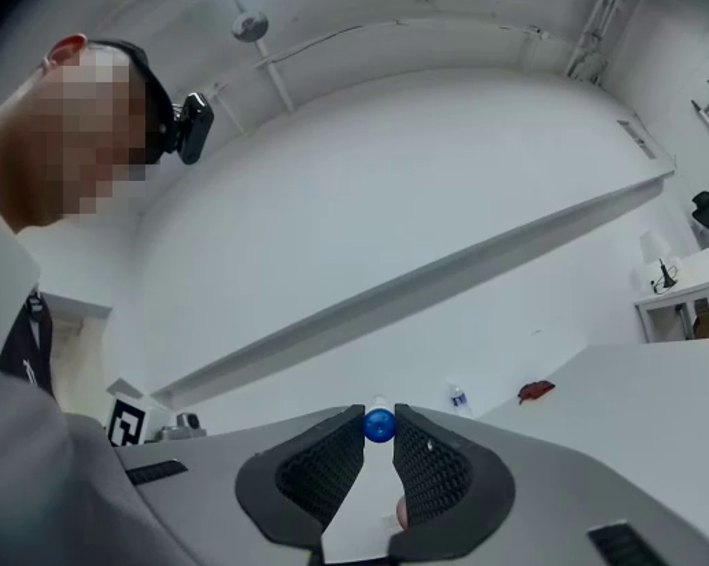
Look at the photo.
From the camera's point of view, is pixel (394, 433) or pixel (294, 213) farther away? pixel (294, 213)
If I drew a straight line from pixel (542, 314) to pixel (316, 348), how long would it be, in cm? 111.3
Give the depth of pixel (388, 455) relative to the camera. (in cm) 70.8
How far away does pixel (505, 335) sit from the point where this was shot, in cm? 78.6
